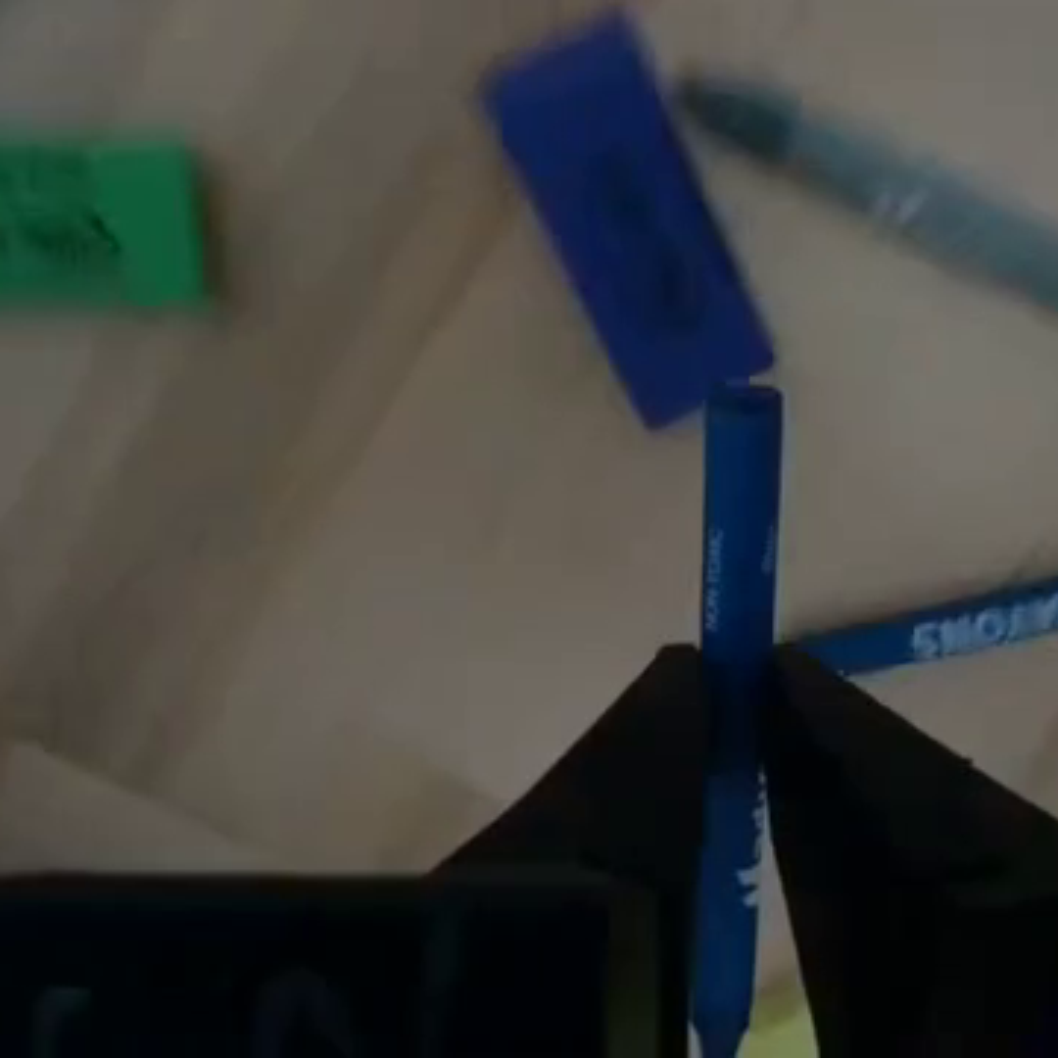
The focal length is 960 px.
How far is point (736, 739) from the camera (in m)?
0.095
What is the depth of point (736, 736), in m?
0.095
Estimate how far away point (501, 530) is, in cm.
13.5
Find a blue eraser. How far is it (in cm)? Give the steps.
Location: (574, 101)
Edge pixels: (558, 256), (699, 191)
Size in the image = √((699 − 558)² + (256 − 191)²) = 155 px
True size ≈ 2.0 cm
Depth = focal length × true size ÷ size in the image = 960 × 2.0 ÷ 155 = 12.4 cm
